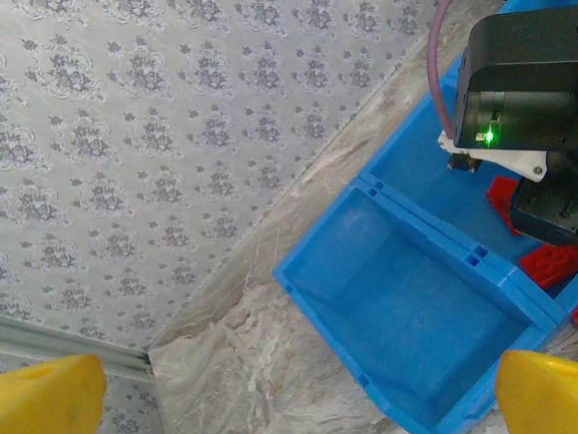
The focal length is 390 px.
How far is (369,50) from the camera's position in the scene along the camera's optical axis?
651mm

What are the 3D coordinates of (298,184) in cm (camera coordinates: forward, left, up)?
(68.6, -1.6, 5.5)

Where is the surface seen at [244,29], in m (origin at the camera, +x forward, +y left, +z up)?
(0.544, 0.060, 0.257)

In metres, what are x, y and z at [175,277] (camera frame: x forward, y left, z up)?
(0.698, 0.201, -0.107)

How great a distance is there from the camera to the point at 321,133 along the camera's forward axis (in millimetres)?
689

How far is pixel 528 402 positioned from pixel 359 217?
40.0cm

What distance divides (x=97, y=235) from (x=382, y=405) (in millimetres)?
474

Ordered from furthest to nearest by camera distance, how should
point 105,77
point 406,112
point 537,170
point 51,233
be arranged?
point 406,112
point 51,233
point 105,77
point 537,170

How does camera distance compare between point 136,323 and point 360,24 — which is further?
point 136,323

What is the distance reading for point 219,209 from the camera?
2.203ft

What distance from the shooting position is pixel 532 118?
200mm

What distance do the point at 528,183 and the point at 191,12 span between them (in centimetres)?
43.9

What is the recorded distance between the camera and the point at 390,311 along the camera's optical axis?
47.3cm

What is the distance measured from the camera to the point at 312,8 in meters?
0.57

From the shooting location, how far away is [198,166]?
614mm

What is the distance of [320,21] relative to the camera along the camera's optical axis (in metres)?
0.59

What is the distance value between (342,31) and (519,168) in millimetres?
417

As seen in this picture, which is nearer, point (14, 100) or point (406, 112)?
point (14, 100)

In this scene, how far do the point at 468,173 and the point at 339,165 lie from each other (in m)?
0.21

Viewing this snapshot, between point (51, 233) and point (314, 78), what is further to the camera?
point (314, 78)

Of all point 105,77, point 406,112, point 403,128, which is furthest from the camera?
point 406,112

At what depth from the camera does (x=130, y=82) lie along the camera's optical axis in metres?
0.51

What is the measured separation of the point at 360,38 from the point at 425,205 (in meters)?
0.30
